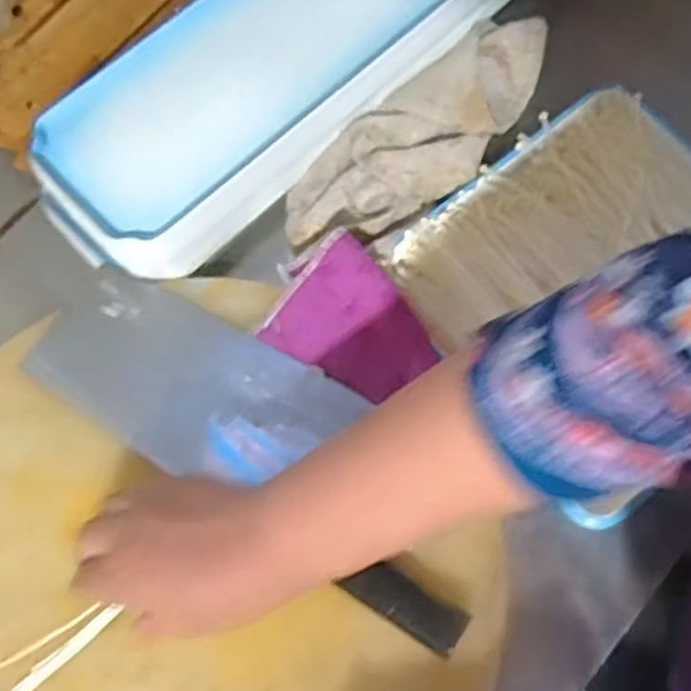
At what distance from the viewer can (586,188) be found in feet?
1.69

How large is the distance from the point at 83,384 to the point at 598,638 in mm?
382

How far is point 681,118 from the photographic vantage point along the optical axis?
0.63 metres

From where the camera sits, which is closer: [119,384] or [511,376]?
[511,376]

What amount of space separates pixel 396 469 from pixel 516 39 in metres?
0.40

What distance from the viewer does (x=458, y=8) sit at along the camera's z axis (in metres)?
0.58

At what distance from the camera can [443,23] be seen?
577mm

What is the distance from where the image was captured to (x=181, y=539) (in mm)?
372

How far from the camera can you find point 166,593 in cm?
36.3

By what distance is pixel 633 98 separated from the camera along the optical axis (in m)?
0.53

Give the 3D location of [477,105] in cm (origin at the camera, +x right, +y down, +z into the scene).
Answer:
(10.4, -17.9, 55.1)

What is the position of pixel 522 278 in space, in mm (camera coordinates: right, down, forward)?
(125, -45, 491)

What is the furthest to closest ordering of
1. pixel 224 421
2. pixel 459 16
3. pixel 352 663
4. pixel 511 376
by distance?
pixel 459 16
pixel 224 421
pixel 352 663
pixel 511 376

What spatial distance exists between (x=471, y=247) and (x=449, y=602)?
9.43 inches

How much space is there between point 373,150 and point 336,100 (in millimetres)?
46

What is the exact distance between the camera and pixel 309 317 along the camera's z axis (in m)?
0.50

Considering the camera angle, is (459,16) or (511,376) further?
(459,16)

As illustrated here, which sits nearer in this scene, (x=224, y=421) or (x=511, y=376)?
(x=511, y=376)

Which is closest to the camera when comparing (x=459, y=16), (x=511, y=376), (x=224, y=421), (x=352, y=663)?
(x=511, y=376)

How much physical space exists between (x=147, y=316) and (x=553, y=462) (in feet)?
1.08

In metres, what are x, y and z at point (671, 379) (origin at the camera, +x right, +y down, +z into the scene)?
(0.124, 0.013, 0.260)

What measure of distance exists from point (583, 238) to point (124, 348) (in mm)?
327

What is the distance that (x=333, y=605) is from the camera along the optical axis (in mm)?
437
